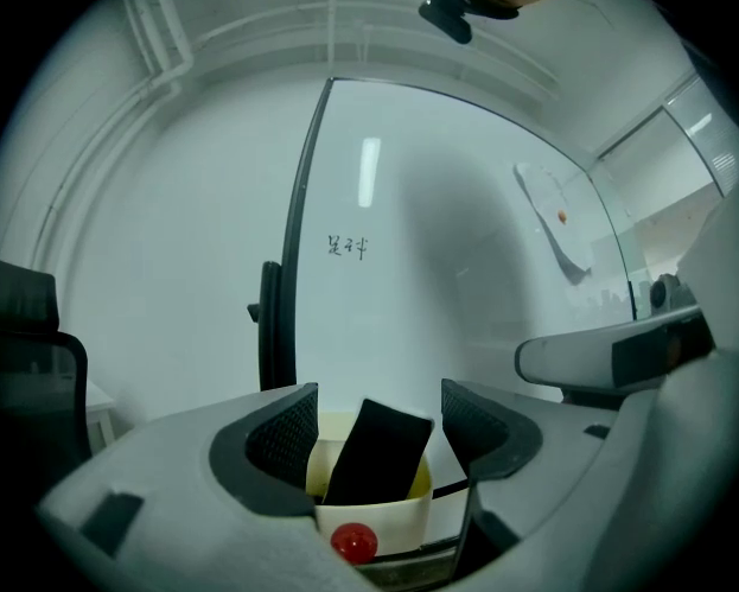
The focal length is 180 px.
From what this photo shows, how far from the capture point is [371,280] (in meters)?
0.210

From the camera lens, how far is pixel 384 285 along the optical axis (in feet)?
0.690

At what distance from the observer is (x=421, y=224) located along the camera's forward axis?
23.0 cm

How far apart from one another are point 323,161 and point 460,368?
35.5 centimetres

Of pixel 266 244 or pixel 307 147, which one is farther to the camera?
pixel 307 147

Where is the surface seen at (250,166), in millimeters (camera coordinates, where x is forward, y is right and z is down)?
(228, -197, -212)

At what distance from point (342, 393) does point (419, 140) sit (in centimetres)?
42.9

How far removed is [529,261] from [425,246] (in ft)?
0.668

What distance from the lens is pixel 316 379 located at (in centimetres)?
18.5

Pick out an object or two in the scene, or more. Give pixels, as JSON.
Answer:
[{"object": "box", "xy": [376, 519]}, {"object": "black eraser", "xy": [378, 453]}]

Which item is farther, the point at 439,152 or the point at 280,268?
the point at 439,152

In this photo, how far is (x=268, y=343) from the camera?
0.584 feet

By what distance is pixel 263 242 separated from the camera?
0.206 metres

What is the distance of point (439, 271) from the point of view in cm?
22.0

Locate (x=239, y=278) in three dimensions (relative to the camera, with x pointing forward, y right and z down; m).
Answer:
(0.196, -0.162, -0.022)

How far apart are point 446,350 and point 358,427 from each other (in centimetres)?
13.7

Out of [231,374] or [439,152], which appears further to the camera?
[439,152]

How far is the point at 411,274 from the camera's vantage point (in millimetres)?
216
